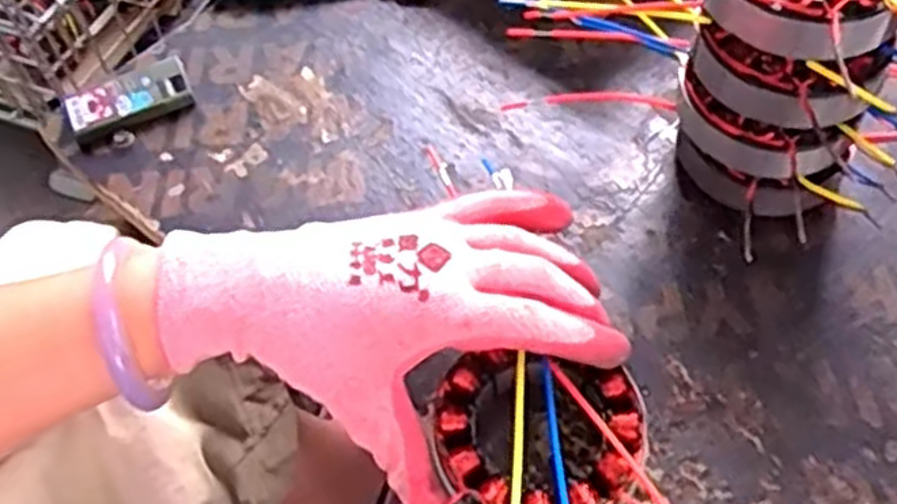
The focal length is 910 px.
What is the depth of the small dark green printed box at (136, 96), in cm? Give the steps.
Edges: (67, 124), (188, 78)
Actual size: about 7.4 cm
Apparent size = sqrt((188 - 67)^2 + (124 - 78)^2) = 129 px
Depth = focal length * actual size / apparent size = 910 * 7.4 / 129 = 52.2 cm
